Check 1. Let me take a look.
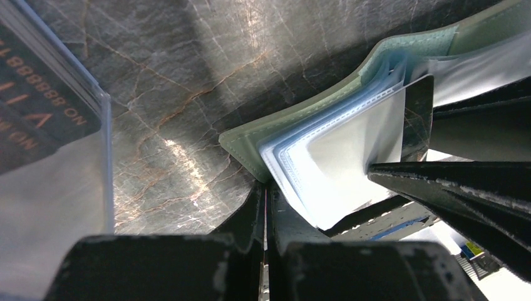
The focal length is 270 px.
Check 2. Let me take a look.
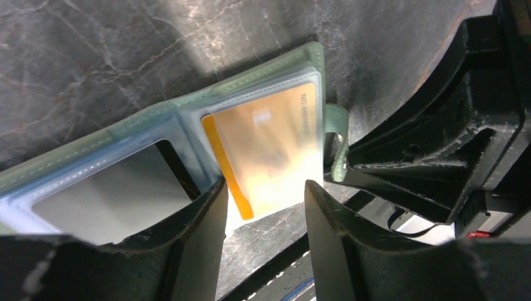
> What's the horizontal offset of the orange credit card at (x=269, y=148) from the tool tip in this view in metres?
0.002 meters to the right.
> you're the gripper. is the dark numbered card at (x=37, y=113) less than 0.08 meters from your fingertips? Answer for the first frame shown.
No.
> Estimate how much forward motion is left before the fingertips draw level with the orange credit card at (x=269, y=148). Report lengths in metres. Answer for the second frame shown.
0.010 meters.
